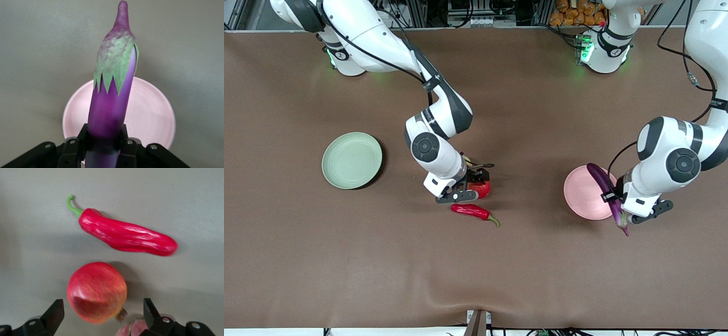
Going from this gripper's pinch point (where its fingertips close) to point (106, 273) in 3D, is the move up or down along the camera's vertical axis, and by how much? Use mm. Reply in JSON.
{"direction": "up", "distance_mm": 34}

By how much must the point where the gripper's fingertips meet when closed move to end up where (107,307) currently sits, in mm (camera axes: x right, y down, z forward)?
(5, 5, -5)

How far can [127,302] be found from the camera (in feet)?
0.710

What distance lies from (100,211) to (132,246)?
79mm

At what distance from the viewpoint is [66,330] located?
0.257 m

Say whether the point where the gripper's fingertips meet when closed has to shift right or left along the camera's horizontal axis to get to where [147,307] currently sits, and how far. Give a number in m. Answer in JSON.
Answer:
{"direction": "right", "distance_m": 0.045}

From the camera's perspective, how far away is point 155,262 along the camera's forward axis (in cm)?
19.8

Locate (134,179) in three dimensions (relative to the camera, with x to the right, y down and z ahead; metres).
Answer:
(0.031, -0.103, 0.191)

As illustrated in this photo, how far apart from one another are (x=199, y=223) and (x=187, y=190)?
45 millimetres

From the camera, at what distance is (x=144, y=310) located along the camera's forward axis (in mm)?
146

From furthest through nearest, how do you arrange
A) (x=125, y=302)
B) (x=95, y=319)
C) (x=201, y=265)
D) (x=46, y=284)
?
(x=46, y=284) > (x=125, y=302) > (x=201, y=265) > (x=95, y=319)

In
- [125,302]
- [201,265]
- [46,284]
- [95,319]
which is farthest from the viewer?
[46,284]

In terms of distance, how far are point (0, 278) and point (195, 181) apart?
39.3 cm

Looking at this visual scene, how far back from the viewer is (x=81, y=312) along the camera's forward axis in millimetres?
161

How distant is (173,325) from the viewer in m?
0.099

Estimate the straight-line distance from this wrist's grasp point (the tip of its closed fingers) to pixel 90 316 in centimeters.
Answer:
2.3

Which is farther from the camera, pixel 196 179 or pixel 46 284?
pixel 46 284

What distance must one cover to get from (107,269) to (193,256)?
0.390ft

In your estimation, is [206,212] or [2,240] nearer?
[206,212]

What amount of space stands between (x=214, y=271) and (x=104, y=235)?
0.508 feet

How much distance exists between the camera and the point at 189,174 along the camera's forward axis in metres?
0.173

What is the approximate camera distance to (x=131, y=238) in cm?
17.0

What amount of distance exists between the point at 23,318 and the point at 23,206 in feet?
0.750

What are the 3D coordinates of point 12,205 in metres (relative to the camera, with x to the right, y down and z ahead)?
(-0.189, -0.089, 0.253)

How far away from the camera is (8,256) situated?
27.2 centimetres

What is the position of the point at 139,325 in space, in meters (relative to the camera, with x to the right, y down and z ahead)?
(0.037, 0.101, 0.187)

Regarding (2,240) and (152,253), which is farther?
(2,240)
